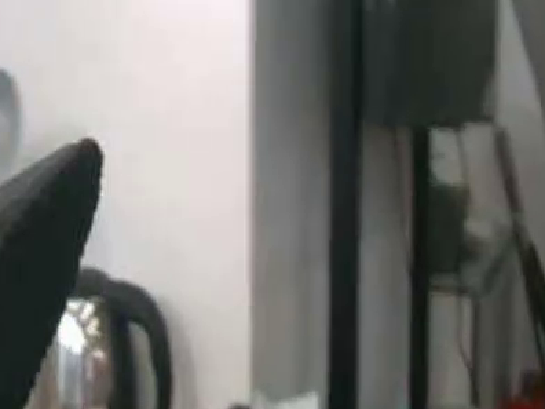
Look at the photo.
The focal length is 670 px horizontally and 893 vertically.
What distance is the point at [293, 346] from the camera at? It's 105.6 cm away.
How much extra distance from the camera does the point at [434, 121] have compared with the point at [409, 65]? The point at [434, 121] is 15.6 cm farther back.
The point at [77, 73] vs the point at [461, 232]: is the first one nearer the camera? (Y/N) Y
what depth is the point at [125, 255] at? The camera is 103.9 cm from the point at [125, 255].
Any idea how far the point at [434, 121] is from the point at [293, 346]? ~34.4 cm
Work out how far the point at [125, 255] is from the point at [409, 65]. Close to 47.8 cm.
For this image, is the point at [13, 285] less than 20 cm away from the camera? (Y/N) Y
